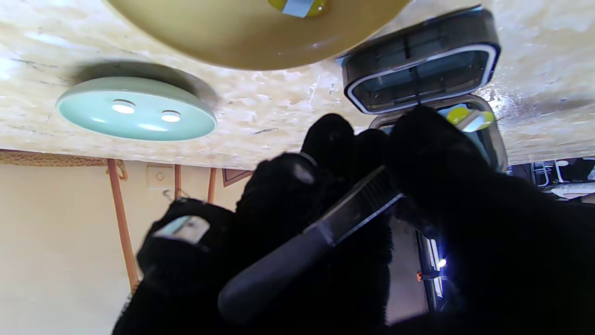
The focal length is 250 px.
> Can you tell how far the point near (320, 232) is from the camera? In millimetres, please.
74 millimetres.
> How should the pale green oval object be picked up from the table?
Grip it gently by its opposite edges so its smooth surface doesn't slip.
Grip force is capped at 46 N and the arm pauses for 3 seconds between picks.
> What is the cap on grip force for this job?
The grip force is capped at 46 N.
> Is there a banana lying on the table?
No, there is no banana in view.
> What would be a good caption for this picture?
A dark gripper reaches over a mottled tabletop scattered with dishes and containers.
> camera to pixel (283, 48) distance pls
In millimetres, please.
112 millimetres.
